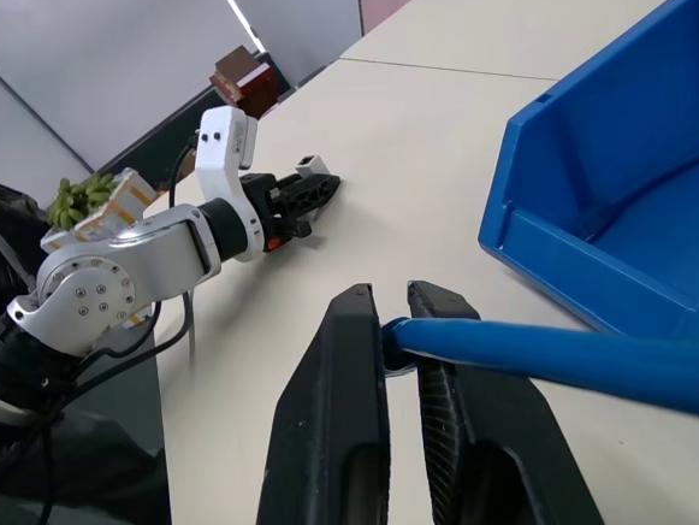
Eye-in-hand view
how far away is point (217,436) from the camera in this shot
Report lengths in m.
0.294 meters
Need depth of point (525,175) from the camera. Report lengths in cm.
21.5 centimeters
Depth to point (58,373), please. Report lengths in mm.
301 millimeters
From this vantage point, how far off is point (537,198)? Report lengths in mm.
223 millimeters
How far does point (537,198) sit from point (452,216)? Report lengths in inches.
4.0 inches
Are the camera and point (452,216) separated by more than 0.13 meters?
Yes
